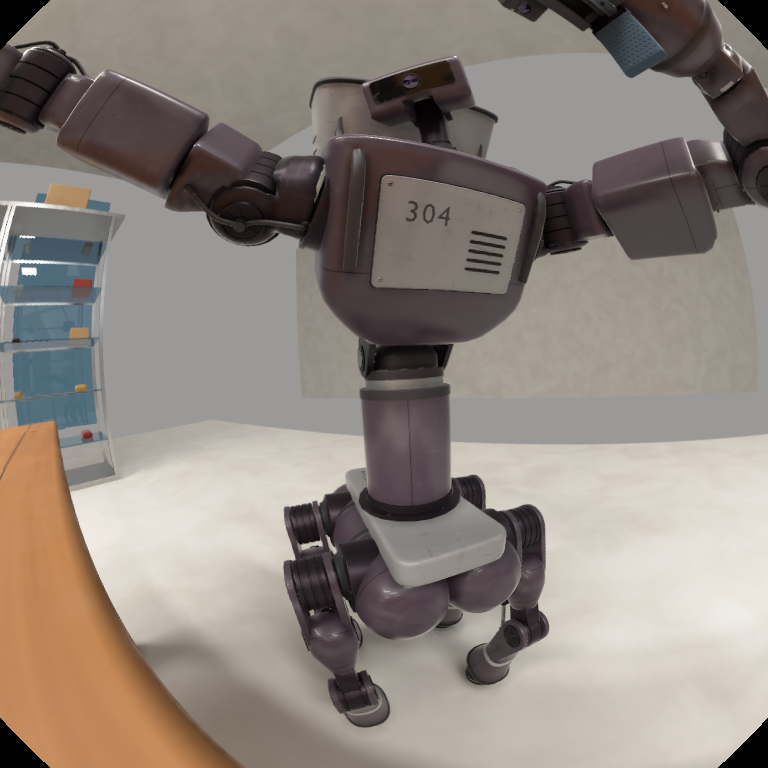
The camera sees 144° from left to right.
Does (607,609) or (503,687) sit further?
(607,609)

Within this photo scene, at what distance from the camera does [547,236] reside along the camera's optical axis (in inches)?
15.96

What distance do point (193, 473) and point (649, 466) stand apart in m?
3.799

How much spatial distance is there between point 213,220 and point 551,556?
152.5 cm

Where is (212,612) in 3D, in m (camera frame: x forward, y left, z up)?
(0.786, 0.635, -0.846)

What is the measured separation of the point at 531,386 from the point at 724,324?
16.082ft

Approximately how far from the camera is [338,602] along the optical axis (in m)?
0.392

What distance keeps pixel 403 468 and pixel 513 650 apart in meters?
0.489

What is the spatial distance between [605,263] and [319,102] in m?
6.657

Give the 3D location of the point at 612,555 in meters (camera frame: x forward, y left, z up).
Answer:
(0.917, -0.987, -0.741)

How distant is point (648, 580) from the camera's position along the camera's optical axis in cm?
68.5

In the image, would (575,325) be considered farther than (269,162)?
Yes

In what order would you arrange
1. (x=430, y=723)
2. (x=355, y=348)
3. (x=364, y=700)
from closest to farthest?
1. (x=364, y=700)
2. (x=430, y=723)
3. (x=355, y=348)

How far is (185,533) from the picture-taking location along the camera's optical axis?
1.324 metres

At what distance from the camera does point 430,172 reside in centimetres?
28.1

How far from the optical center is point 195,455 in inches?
113.38

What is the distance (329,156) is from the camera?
0.269m

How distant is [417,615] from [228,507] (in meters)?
1.792

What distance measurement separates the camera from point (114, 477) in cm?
192.0

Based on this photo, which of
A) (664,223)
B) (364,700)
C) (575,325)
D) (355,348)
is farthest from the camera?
(355,348)

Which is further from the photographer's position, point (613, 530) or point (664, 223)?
point (613, 530)

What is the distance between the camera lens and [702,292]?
365.7 cm

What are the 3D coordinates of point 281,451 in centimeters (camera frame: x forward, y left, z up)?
(307.8, 108.8, -71.6)
